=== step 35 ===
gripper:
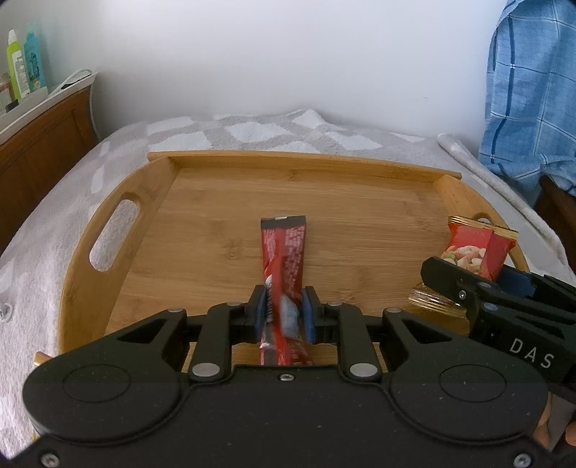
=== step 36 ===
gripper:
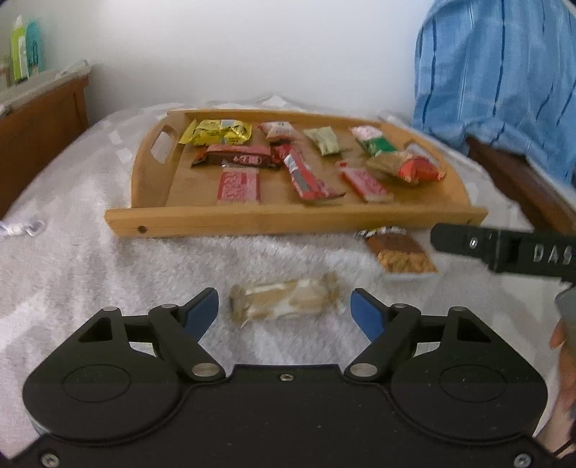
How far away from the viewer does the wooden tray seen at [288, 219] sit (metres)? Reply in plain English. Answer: Estimated at 0.198 m.
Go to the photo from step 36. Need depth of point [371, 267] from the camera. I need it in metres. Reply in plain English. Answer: The camera is 0.199 m from point [371, 267].
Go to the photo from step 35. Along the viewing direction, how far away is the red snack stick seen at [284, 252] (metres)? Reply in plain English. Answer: Looks like 0.183 m.
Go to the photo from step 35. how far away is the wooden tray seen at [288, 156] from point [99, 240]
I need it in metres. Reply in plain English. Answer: It comes to 0.198 m.
